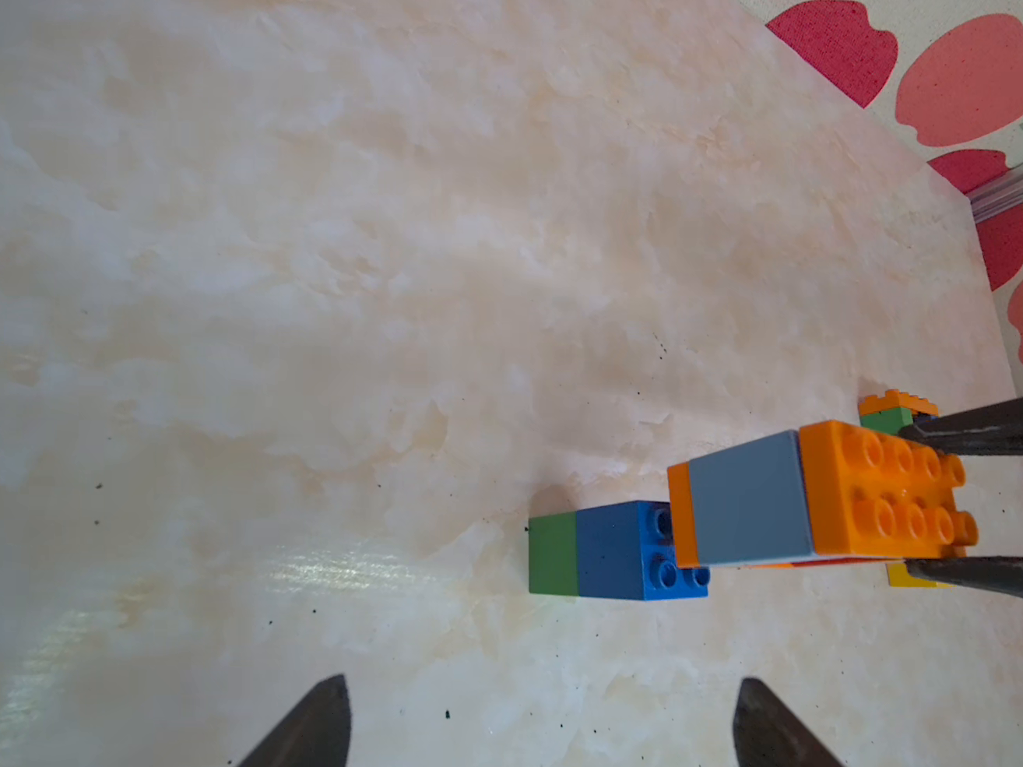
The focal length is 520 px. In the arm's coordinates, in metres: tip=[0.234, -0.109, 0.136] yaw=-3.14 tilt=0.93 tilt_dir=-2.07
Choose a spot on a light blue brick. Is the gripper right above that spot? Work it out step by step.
Light blue brick: pixel (747, 507)
Where the gripper would land: (363, 640)
Gap right in the image ≈ 0.076 m
Gap up in the image ≈ 0.039 m
Image right, in the arm's axes = (cos(yaw), sin(yaw)) = (cos(-3.14), sin(-3.14)) = (-1.000, -0.002)
Image up, in the arm's axes = (-sin(yaw), cos(yaw)) = (0.002, -1.000)
Move = gap right × image right + gap up × image up = 0.076 × (-1.000, -0.002) + 0.039 × (0.002, -1.000) = (-0.076, -0.039) m
Goal = tip + move = (0.234, -0.109) + (-0.076, -0.039) = (0.158, -0.148) m
Distance to move = √((-0.076)² + (-0.039)²) = 0.085 m
Lined up (within 0.02 m)? 0.085 ≥ 0.02, so no
